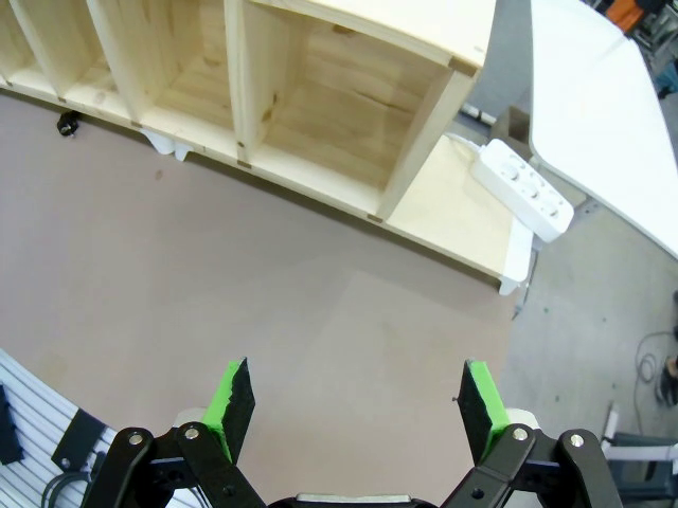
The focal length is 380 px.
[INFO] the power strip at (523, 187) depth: 53.6cm
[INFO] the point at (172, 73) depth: 49.9cm
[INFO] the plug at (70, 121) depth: 52.7cm
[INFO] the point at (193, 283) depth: 49.4cm
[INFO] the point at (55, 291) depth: 44.9cm
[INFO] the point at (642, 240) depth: 194.5cm
